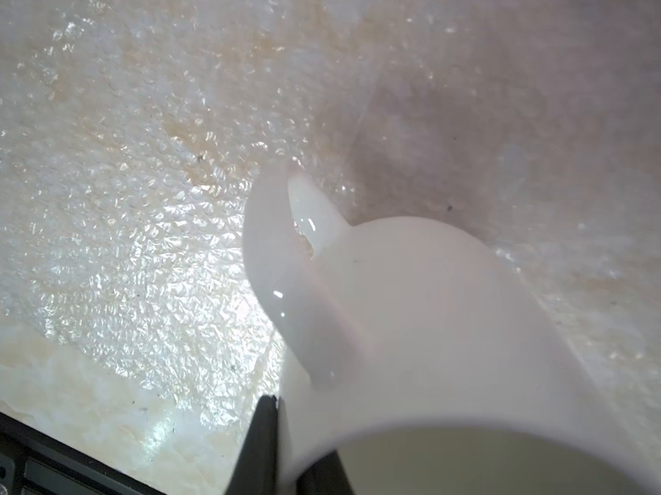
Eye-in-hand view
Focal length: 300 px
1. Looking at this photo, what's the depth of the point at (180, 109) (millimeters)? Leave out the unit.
154
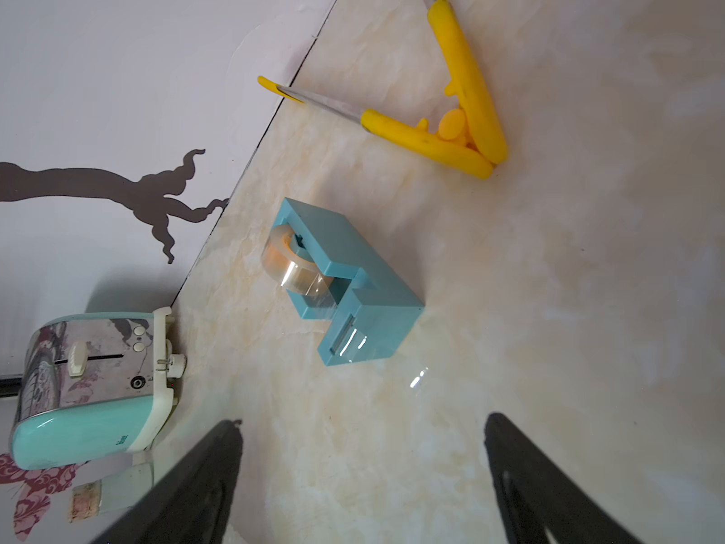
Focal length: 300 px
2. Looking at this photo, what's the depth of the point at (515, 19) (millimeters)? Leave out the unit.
172
